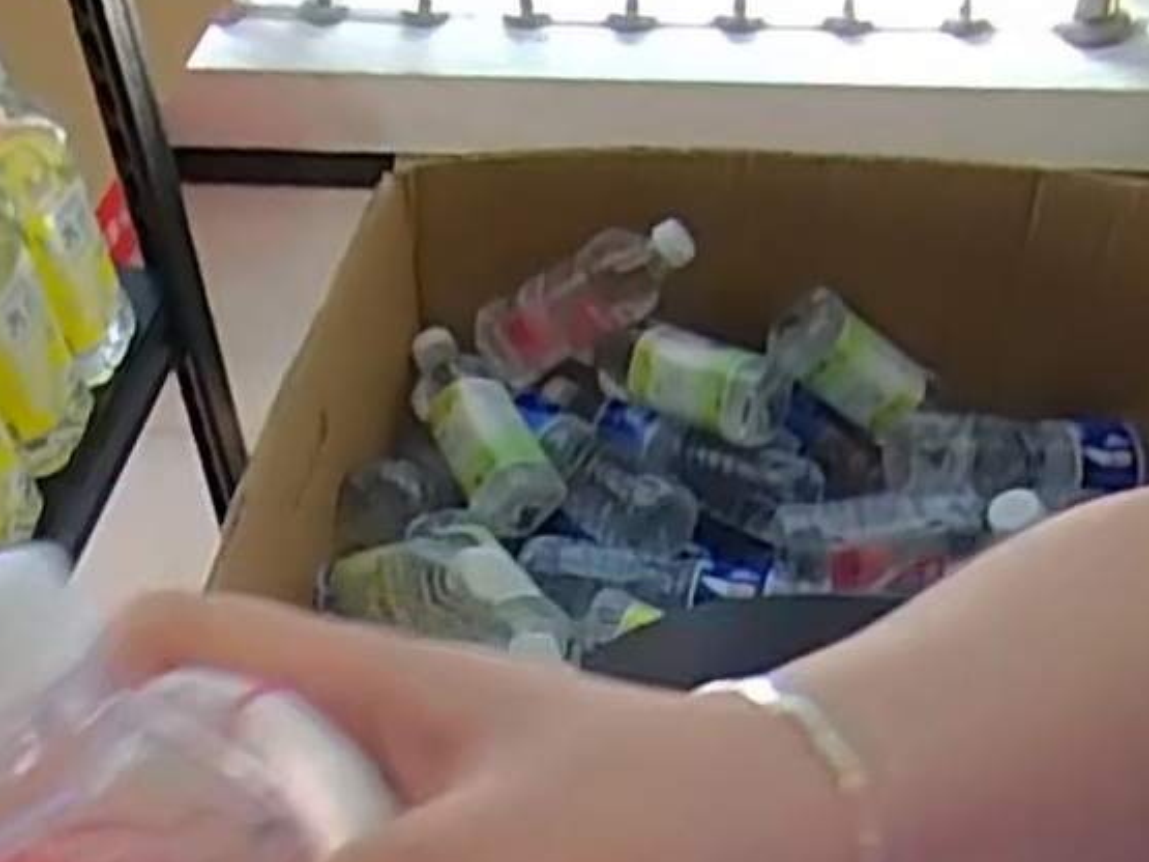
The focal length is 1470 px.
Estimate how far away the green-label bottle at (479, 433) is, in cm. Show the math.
Endpoints: (419, 334), (537, 530)
Physical span ~ 16.0 cm
Span in pixels = sqrt((537 - 419)**2 + (530 - 334)**2) = 229 px
Distance from the camera = focal length * physical span / span in pixels = 1470 * 16.0 / 229 = 102.7 cm
